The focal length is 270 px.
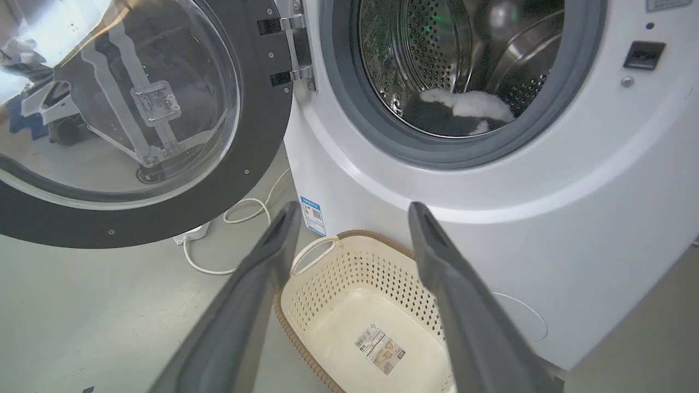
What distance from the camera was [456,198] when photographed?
0.397 meters

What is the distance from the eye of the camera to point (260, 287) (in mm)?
76

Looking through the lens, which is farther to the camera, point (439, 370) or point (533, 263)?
point (439, 370)

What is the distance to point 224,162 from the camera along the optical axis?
43.1 centimetres

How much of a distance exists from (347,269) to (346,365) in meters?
0.177

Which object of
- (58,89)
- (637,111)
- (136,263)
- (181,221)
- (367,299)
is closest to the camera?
(637,111)

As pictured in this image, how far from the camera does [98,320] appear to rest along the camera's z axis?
60.5cm

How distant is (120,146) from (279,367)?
1.454 feet

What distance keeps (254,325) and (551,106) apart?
0.328 meters

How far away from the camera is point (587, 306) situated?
0.329 meters

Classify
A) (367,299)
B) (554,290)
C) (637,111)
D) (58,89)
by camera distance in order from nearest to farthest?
1. (637,111)
2. (58,89)
3. (554,290)
4. (367,299)

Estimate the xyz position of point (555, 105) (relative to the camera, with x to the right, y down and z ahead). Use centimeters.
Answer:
(20.9, -9.0, 26.5)

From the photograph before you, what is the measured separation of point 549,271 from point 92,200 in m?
0.620

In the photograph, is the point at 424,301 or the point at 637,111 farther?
the point at 424,301

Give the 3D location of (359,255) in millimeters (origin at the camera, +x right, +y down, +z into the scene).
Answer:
(24, 128, 562)

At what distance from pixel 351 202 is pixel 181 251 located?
564 mm

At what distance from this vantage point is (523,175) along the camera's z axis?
320 millimetres

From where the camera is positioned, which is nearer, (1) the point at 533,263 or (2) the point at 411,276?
(1) the point at 533,263

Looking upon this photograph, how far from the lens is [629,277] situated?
0.922ft

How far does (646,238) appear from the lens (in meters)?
0.252

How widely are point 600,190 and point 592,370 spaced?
0.389 meters

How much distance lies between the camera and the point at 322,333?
0.530 metres

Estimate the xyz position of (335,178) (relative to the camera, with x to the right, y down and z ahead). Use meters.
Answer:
(-0.027, -0.031, 0.541)
